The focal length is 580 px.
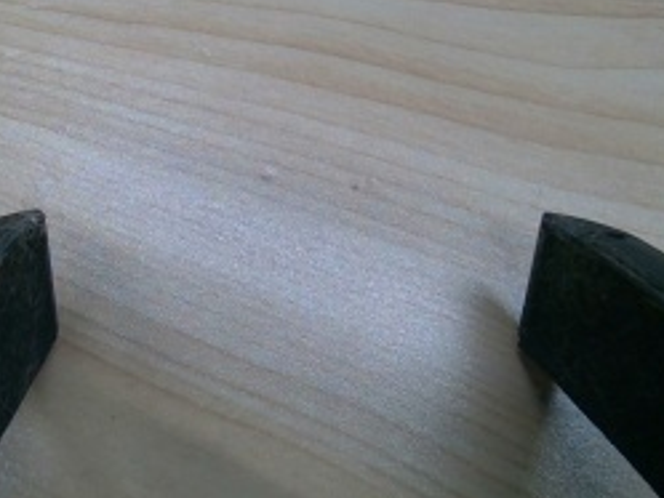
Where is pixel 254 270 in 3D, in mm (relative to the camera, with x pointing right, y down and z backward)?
(-14, 4, -106)

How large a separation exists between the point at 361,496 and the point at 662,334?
4.8 cm

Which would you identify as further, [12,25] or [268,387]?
[12,25]

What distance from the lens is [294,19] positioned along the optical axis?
0.435ft

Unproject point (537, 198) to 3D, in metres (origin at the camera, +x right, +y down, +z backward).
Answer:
(0.040, -0.010, -0.121)

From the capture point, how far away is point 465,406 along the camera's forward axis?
101 millimetres

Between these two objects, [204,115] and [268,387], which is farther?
[204,115]

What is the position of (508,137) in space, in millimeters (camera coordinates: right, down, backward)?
(36, -23, -126)

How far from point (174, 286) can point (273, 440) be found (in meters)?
0.031

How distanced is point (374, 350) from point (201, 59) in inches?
2.85

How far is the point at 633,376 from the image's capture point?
3.02 inches

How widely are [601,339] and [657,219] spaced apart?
53mm

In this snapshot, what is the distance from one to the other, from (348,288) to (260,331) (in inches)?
0.70

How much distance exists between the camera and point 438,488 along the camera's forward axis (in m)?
0.095

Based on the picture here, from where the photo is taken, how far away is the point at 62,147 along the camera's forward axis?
0.361 feet

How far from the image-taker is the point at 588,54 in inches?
5.49

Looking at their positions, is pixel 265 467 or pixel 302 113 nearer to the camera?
pixel 265 467

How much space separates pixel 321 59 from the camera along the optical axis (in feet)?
0.421

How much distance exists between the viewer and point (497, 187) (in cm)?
12.1

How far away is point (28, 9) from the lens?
4.86 inches

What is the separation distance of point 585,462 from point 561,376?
18 mm
